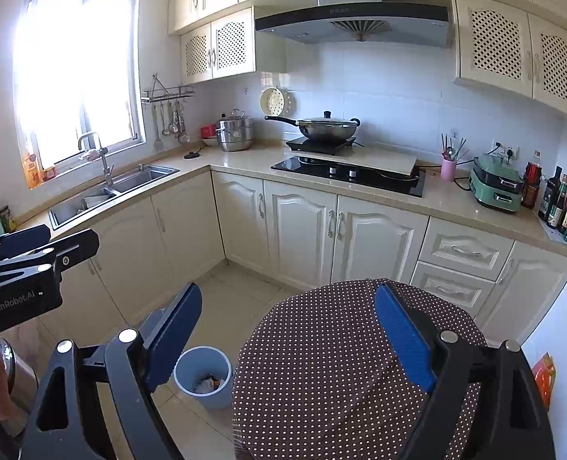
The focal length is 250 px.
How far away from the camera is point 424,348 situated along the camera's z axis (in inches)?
2.88

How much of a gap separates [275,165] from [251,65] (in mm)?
640

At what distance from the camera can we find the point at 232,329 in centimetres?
132.0

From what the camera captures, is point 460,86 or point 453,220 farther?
point 460,86

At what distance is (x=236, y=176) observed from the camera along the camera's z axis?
1.337m

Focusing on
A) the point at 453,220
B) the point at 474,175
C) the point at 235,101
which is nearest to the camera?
the point at 453,220

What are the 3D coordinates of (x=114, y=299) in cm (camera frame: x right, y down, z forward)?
(-87.9, 37.3, 105.1)

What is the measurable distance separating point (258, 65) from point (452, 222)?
1307mm

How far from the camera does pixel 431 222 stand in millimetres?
860

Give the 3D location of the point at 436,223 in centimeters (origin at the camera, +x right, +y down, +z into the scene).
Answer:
(60.1, -2.0, 85.2)

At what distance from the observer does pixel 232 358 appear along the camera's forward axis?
1.152 m

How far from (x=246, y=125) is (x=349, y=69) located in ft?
2.566

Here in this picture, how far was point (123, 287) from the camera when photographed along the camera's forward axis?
108.8 cm

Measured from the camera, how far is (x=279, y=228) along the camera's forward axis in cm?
133.9

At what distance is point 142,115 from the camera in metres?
1.402

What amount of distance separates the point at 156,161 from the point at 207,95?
2.383 feet

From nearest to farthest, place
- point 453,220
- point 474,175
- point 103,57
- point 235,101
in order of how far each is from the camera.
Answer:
point 453,220 → point 474,175 → point 103,57 → point 235,101

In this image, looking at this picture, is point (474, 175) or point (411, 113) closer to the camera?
point (474, 175)

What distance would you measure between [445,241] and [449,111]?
747mm

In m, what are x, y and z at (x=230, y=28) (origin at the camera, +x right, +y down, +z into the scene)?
(-0.339, -1.250, 1.151)

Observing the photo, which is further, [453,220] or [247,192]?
[247,192]

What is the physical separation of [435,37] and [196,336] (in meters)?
1.989

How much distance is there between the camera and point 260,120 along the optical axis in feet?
5.666
